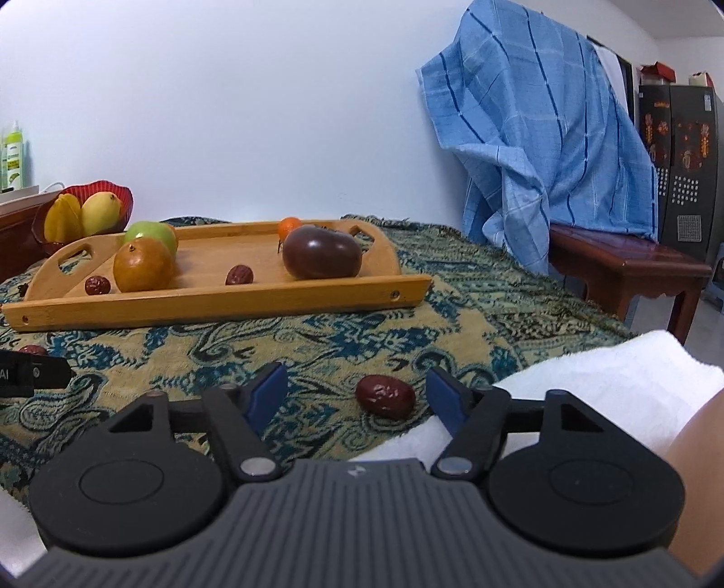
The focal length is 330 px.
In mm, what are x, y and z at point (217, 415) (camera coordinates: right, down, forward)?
(-35, 32, 75)

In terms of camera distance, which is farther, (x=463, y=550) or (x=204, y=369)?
(x=204, y=369)

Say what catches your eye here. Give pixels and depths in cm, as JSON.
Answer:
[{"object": "blue checked cloth", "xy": [534, 149], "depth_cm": 65.1}, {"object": "wooden bench", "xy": [633, 267], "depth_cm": 42.6}]

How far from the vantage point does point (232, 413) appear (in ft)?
0.252

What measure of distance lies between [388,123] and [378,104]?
0.174ft

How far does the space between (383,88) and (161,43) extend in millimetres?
568

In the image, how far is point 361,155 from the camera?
0.754 m

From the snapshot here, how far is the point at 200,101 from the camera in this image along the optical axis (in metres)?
0.630

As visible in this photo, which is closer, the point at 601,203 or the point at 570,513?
the point at 570,513

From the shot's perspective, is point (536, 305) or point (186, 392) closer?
point (186, 392)

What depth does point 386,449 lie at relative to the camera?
133 mm

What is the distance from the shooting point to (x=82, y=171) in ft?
1.984

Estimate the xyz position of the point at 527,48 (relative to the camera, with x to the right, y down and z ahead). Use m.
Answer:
(0.448, -0.636, 0.640)

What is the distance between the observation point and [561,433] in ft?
0.201

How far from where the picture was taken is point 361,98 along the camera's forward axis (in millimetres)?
705

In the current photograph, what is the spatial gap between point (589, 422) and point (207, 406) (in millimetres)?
100

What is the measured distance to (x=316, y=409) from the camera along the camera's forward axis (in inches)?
6.71

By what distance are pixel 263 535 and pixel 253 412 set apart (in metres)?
0.055
